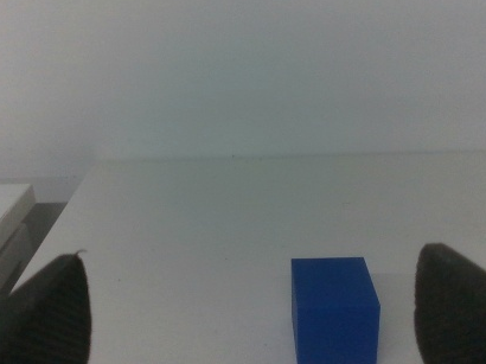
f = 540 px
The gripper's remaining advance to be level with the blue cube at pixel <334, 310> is 16 cm.
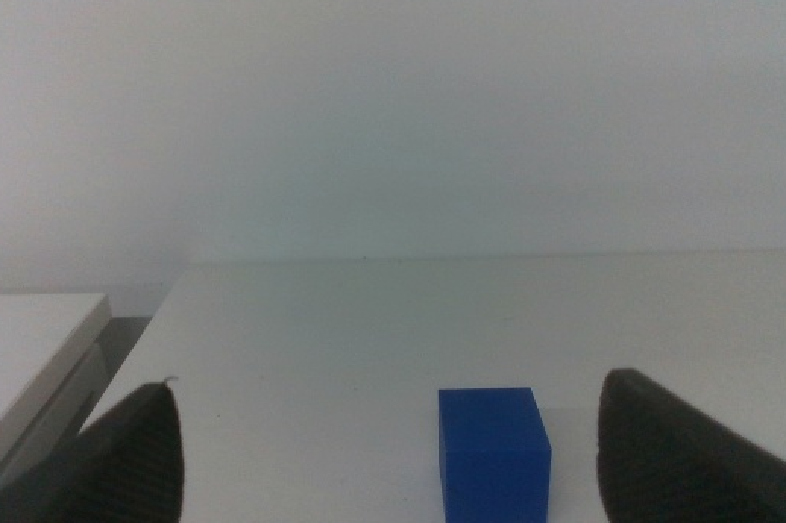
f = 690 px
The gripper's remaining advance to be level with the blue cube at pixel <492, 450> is 16 cm.
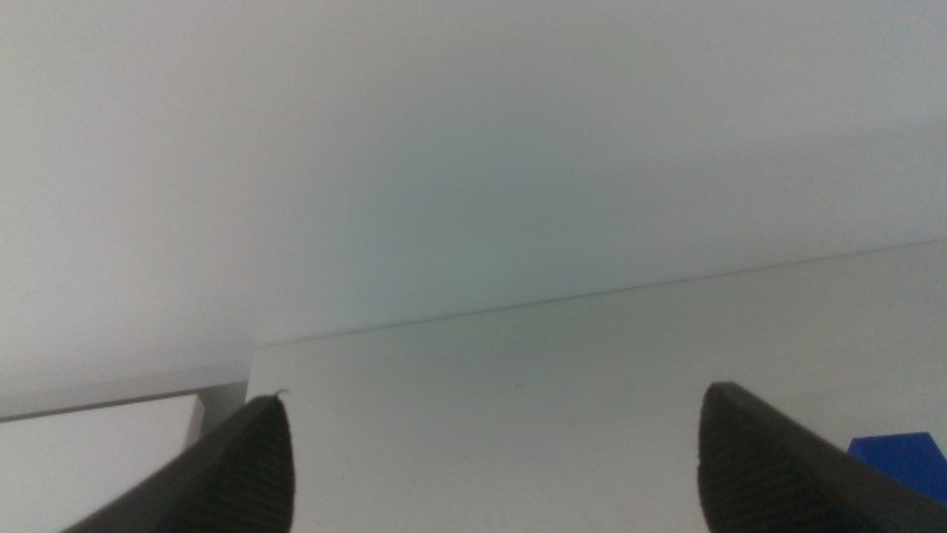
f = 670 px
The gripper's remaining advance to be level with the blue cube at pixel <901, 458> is 26 cm.
